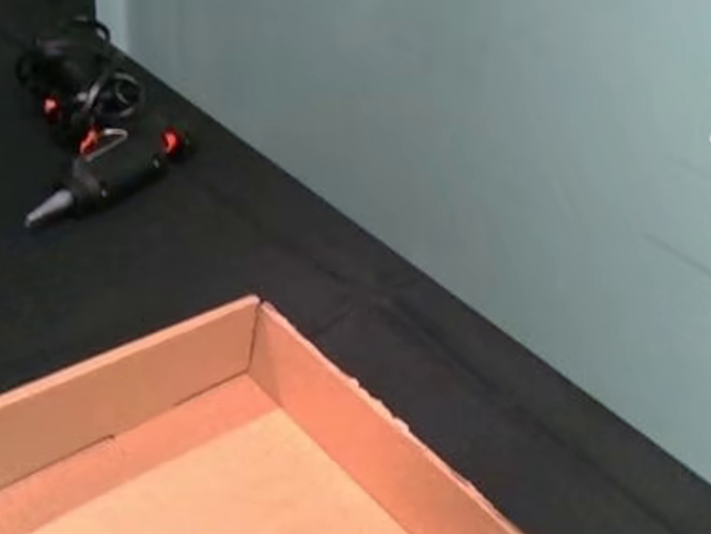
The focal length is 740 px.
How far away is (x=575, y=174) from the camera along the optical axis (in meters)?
0.63

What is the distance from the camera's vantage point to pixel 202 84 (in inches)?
38.35

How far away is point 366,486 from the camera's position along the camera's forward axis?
279 millimetres

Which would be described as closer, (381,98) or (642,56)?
(642,56)

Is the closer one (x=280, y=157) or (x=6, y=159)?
(x=6, y=159)

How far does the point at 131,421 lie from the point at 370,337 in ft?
0.41

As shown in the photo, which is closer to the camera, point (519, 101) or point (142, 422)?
point (142, 422)

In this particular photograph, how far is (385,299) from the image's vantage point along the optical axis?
377mm

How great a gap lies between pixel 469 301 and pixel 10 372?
534 millimetres

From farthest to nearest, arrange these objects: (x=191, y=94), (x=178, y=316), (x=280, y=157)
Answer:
(x=191, y=94) > (x=280, y=157) > (x=178, y=316)

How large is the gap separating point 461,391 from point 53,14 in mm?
441

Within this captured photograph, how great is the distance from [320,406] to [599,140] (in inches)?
16.28

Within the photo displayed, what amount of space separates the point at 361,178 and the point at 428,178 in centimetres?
9.5

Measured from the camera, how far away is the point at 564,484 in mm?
309

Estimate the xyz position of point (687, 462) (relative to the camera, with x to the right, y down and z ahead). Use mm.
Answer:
(286, 169, 641)

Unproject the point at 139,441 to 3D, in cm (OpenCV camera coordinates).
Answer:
(-8.3, 6.7, 27.2)

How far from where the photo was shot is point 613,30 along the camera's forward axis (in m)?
0.58

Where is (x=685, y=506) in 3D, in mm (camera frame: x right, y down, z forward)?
(140, 102, 313)

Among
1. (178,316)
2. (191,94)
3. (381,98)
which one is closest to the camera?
(178,316)

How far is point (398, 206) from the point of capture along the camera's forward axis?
0.79 m

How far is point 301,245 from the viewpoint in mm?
400

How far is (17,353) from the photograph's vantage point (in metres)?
0.29

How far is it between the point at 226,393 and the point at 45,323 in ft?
0.28
